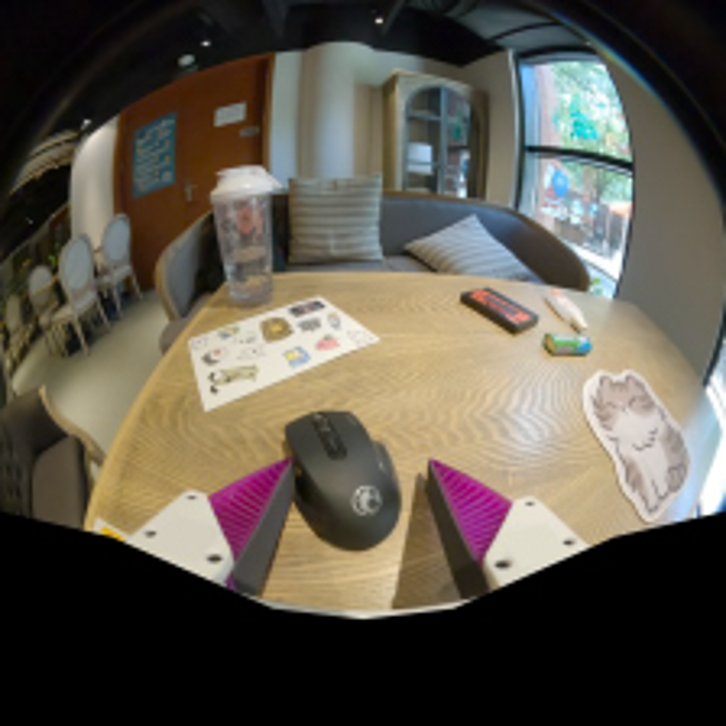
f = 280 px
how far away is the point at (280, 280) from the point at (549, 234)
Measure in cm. Taking depth into account, the point at (549, 234) and the point at (280, 280) are 136.1 cm apart.
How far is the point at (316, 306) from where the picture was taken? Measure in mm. The estimated depth of the point at (316, 306) from the camera is 427 mm.
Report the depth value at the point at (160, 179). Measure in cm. In camera coordinates, the point at (160, 179) has a depth of 173.4 cm.
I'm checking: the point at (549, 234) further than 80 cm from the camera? yes
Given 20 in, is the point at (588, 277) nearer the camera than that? no
